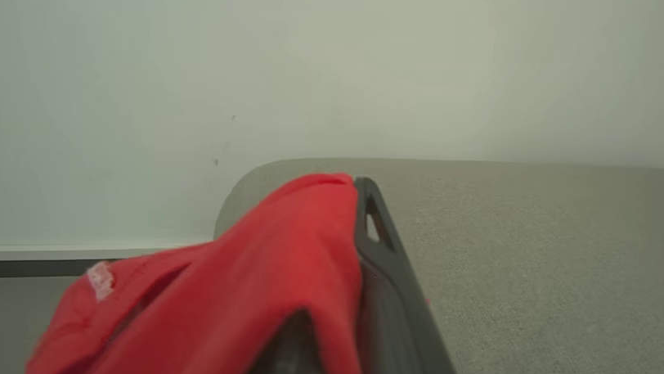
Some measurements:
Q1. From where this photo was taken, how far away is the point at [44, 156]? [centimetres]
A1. around 64.3 centimetres

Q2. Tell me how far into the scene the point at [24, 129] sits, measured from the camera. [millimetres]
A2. around 620 millimetres

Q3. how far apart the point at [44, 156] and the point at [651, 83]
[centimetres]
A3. around 109.3 centimetres

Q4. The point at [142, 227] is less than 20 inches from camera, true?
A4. no

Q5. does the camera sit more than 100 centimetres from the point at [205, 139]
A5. no

